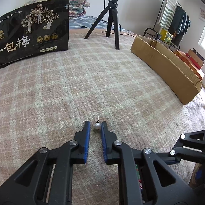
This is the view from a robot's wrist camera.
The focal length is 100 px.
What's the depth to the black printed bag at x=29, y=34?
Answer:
It's 5.6 inches away.
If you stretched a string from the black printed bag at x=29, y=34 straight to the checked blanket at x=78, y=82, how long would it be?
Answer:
Straight line: 7.4 inches.
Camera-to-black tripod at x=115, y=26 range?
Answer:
The black tripod at x=115, y=26 sits about 9.9 inches away.
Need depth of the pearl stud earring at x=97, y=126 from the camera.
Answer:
Maybe 4.8 inches.
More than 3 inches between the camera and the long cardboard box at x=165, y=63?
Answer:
Yes
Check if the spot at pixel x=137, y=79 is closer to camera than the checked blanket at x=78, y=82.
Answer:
No
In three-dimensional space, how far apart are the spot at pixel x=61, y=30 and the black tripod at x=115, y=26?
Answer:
Around 7.2 inches, point to point.
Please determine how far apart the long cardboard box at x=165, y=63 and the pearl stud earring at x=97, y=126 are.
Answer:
approx 9.2 inches
